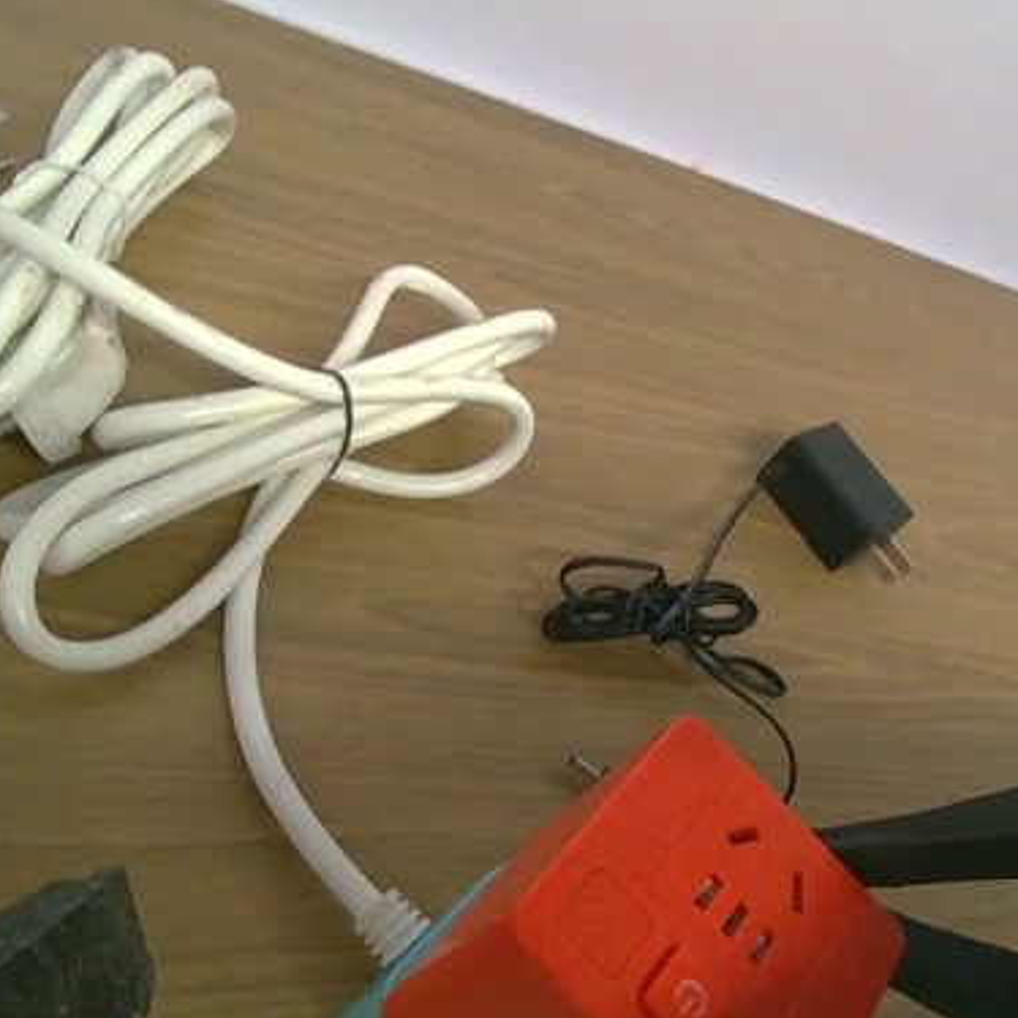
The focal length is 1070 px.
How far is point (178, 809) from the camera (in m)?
0.233
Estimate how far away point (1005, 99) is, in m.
0.598
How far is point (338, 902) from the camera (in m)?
0.238
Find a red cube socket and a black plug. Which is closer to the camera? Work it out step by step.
Red cube socket: at (670, 945), depth ≈ 16.9 cm
Black plug: at (828, 488), depth ≈ 39.2 cm
Depths: 16.9 < 39.2
Closer: red cube socket
